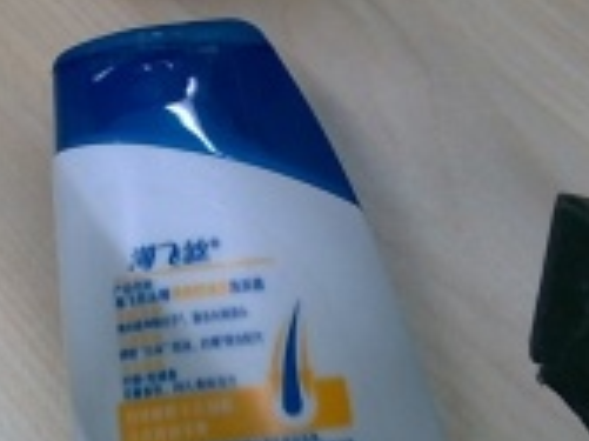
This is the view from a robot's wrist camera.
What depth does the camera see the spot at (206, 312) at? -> 11.9 cm
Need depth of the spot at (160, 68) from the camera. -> 13.0 cm
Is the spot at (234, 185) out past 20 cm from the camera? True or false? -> False
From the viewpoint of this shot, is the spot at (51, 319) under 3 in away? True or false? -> False
